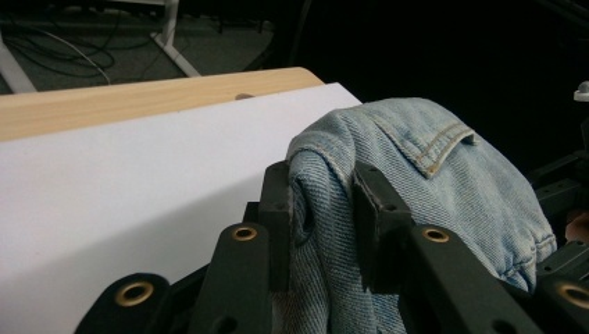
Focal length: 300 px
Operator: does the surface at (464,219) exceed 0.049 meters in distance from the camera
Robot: yes
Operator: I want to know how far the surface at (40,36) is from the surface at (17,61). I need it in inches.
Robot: Roughly 9.4 inches.
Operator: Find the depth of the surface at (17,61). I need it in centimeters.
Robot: 124.4 centimeters from the camera.
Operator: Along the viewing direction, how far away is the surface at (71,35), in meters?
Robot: Roughly 1.503 meters from the viewpoint.
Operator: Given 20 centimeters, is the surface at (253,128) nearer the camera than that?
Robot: no
